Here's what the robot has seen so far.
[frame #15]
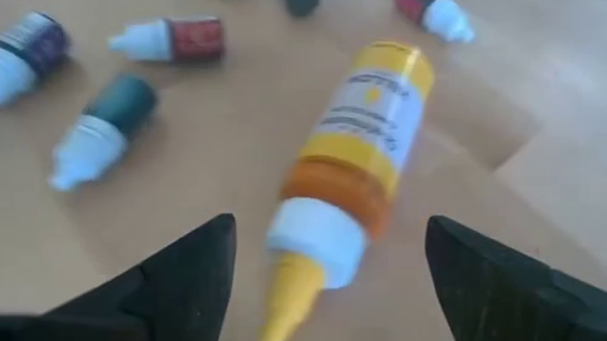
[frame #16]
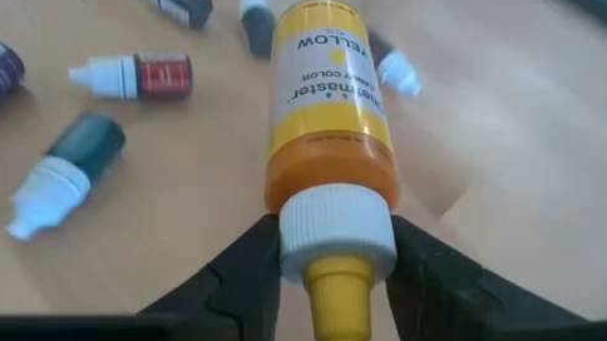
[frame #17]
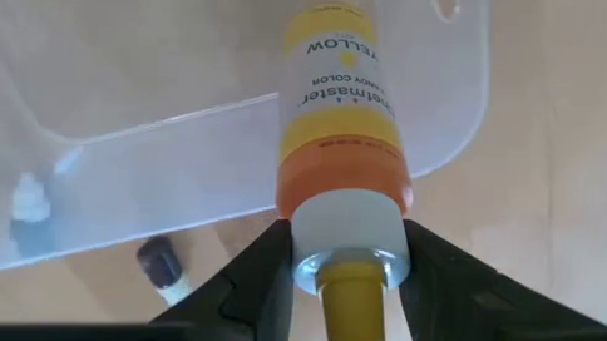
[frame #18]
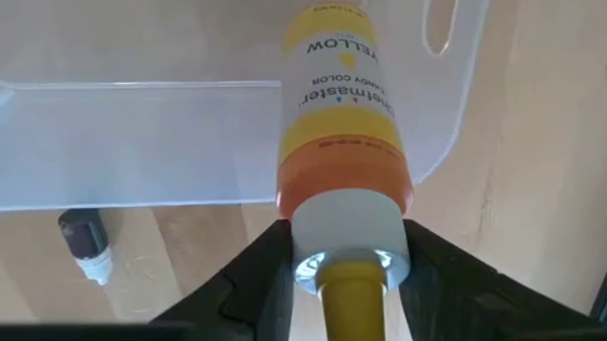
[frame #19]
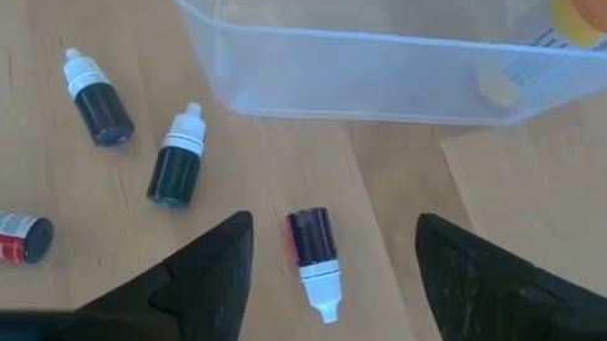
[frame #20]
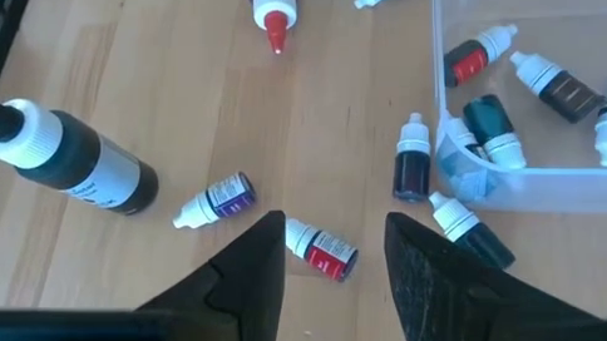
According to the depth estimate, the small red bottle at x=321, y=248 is 20 cm from the camera.
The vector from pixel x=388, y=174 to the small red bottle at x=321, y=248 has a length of 6 cm.
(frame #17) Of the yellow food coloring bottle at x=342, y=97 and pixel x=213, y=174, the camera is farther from pixel x=213, y=174.
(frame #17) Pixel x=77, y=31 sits 18 cm from the camera.
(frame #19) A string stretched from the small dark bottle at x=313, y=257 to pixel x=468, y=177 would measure 10 cm.
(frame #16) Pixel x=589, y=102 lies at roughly 30 cm from the camera.
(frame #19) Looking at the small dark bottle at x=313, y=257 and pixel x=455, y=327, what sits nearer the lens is pixel x=455, y=327.
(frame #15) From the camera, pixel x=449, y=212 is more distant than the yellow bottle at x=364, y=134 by 3 cm.
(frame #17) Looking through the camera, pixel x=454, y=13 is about 18 cm away.
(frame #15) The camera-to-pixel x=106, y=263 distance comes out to 13 cm.
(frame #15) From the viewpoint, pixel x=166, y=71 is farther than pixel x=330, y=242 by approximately 8 cm.
